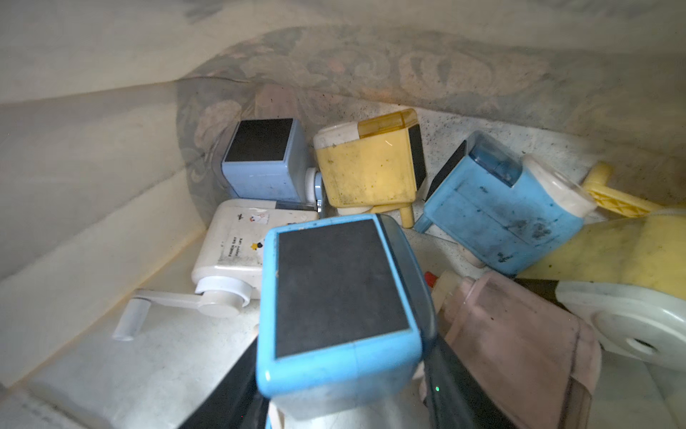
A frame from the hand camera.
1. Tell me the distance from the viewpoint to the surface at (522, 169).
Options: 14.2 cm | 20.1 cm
14.2 cm
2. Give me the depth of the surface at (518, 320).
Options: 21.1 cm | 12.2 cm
12.2 cm
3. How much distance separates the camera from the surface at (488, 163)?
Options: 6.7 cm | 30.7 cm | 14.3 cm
14.3 cm
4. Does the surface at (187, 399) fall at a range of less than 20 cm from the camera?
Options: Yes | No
Yes
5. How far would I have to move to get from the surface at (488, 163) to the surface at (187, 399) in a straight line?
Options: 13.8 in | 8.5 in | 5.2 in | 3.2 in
8.5 in
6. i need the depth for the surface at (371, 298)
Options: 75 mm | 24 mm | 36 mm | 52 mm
75 mm
